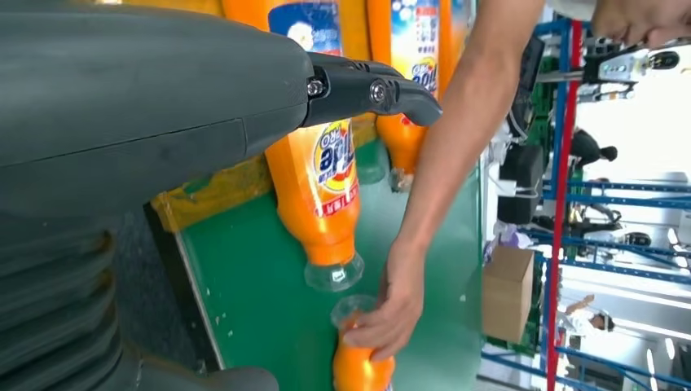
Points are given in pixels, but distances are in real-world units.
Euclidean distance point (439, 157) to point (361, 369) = 26 centimetres
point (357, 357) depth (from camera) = 40 centimetres
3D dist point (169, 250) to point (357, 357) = 24 centimetres
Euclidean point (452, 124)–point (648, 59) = 396 centimetres
